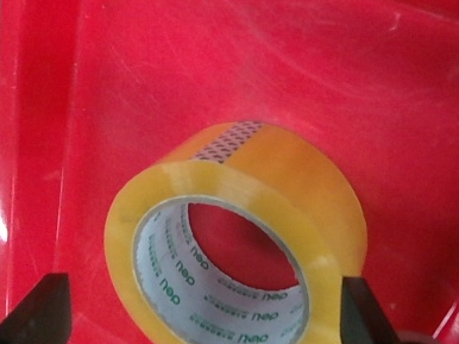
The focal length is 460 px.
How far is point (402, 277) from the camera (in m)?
0.214
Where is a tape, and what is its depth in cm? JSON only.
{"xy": [239, 255], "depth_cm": 24.6}
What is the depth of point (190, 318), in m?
0.222
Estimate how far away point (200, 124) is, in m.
0.229
